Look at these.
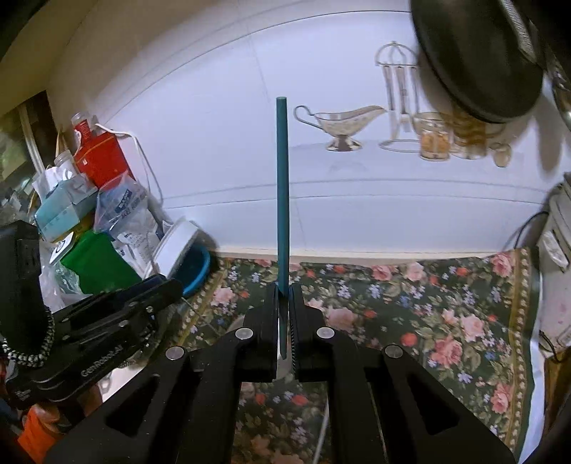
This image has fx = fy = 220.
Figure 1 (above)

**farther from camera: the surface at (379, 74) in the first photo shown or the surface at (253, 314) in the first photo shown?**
The surface at (379, 74) in the first photo shown.

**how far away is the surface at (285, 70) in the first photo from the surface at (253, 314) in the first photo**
31.2 cm.

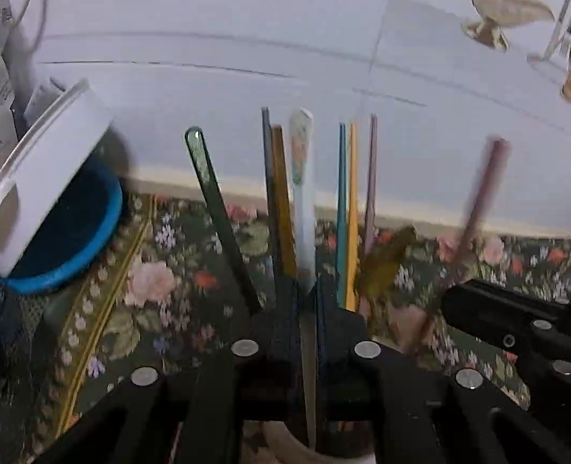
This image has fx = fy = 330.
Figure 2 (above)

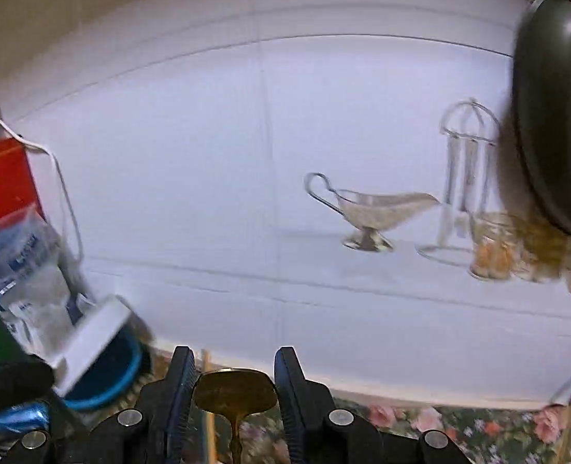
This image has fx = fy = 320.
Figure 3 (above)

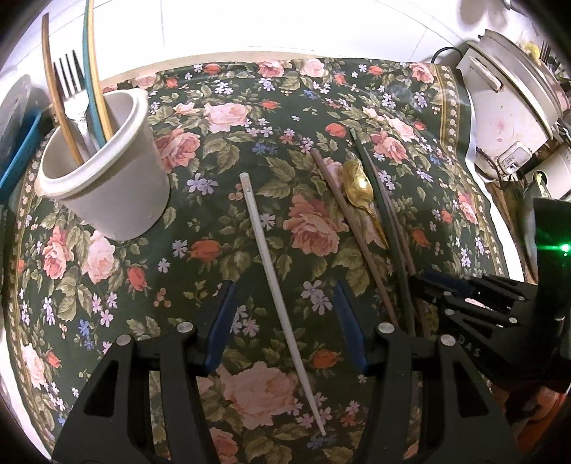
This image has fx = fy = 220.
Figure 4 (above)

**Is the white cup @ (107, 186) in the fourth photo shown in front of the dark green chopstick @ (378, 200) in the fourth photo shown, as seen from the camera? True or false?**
True.

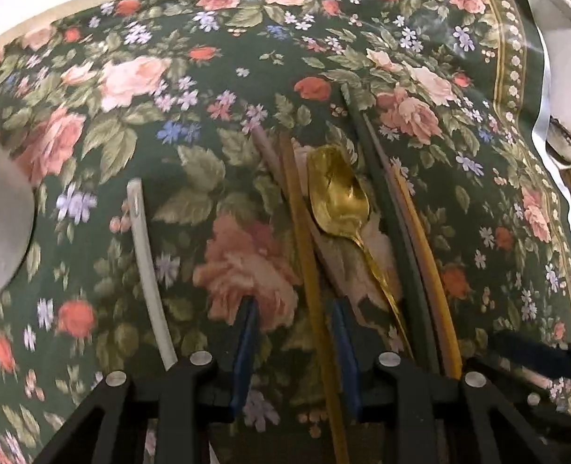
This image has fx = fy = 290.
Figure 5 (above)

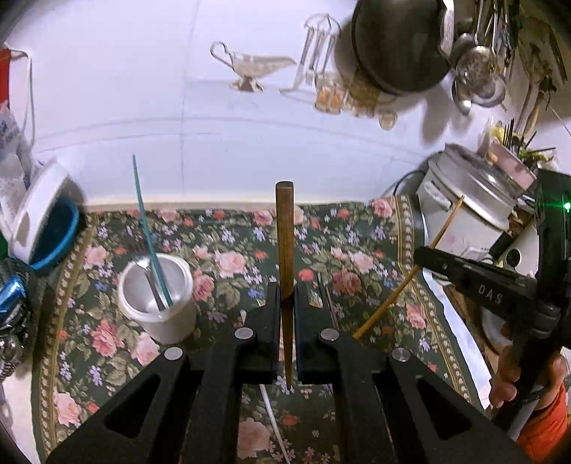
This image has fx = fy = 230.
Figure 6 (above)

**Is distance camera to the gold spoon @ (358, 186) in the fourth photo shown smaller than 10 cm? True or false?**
False.

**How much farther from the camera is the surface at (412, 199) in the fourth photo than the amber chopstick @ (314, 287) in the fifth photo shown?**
7.9 cm.

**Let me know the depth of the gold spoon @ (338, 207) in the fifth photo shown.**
14.0 cm.

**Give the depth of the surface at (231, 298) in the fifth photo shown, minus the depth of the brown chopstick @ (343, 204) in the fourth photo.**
-6.7 cm.

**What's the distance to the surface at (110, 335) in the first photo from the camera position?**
8.5 cm.

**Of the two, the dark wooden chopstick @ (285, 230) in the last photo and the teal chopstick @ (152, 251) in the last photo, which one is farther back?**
The teal chopstick.

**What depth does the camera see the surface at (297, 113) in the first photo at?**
28.9 cm.

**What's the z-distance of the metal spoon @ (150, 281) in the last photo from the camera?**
24.2 cm.

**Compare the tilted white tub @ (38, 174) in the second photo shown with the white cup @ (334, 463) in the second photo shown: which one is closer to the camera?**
The white cup.

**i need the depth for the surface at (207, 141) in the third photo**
32.6 cm.

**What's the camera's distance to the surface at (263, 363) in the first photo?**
6.5 cm.

